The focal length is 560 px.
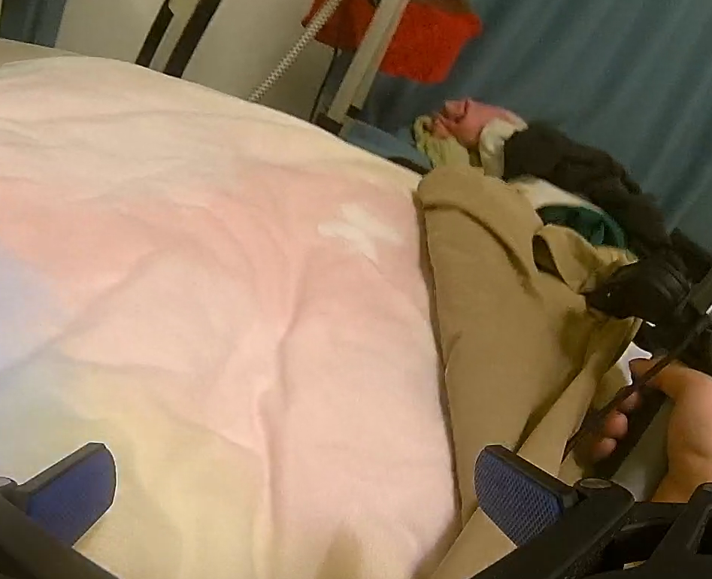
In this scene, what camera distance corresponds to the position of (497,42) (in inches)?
55.28

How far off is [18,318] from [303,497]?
0.148 m

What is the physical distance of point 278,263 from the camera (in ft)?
1.164

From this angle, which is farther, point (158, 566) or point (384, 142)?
point (384, 142)

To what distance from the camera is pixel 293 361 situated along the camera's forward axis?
0.947 feet

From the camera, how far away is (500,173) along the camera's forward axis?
48.00 inches

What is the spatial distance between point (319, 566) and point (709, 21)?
1777mm

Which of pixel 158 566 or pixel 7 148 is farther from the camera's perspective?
pixel 7 148

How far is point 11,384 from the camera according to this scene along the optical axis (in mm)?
190

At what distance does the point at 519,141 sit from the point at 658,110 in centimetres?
64.7

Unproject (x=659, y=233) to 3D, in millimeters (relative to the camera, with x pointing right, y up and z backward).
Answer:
(736, 140, -1211)

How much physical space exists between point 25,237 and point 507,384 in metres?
0.281

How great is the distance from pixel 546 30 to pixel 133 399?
1.527 m

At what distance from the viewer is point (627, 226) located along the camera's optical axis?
1196mm

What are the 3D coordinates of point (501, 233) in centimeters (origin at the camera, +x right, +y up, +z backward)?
(11.4, 4.4, -43.1)

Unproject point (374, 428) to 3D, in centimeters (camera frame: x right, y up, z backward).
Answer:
(1.0, -6.9, -27.6)

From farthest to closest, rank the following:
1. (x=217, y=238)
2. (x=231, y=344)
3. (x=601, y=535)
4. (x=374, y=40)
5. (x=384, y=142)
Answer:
(x=384, y=142), (x=374, y=40), (x=217, y=238), (x=231, y=344), (x=601, y=535)

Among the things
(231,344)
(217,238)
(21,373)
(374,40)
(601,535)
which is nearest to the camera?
(601,535)

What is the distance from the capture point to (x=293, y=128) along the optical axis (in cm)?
51.8

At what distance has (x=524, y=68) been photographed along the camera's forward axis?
144.2 cm

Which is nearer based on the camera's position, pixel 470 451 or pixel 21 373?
pixel 21 373

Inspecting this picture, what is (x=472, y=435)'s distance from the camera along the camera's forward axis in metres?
0.286

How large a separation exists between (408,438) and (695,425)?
0.535 ft
